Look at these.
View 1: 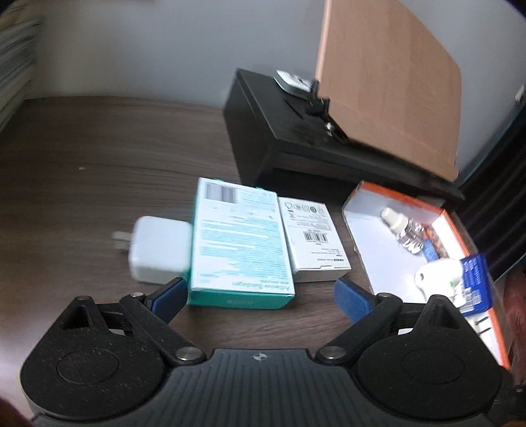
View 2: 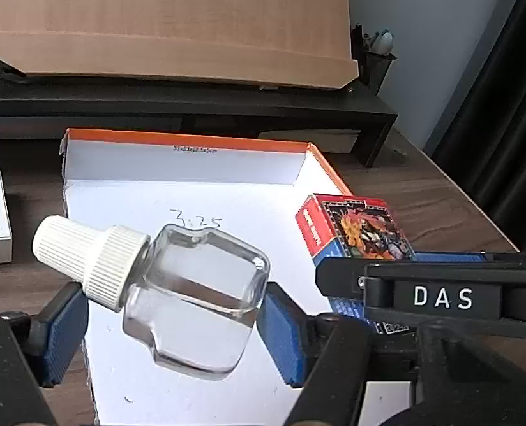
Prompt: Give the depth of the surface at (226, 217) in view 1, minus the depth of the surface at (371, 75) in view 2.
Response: -46.8 cm

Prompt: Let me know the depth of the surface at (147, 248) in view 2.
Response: 13.7 cm

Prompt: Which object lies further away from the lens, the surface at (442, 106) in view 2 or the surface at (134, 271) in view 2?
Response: the surface at (442, 106) in view 2

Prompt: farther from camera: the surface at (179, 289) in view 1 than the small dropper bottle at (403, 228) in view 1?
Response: no

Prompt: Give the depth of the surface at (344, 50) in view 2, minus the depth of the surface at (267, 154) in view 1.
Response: 29.6 cm

